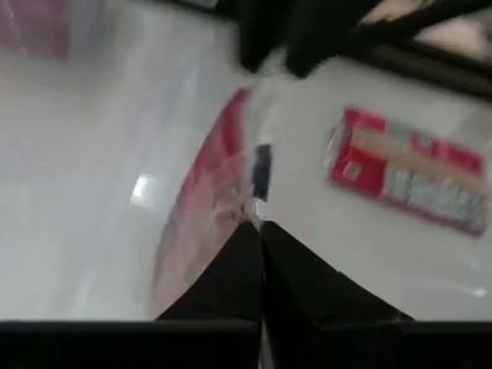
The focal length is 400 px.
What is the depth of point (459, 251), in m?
0.376
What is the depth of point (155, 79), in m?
0.414
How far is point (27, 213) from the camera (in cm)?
31.4
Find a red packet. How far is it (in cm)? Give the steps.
Location: (396, 164)
Edges: (331, 141), (486, 197)
Size in pixels = √((486 − 331)² + (197 − 141)²) = 165 px
True size ≈ 16.5 cm
Depth = focal length × true size ÷ size in pixels = 400 × 16.5 ÷ 165 = 40.0 cm
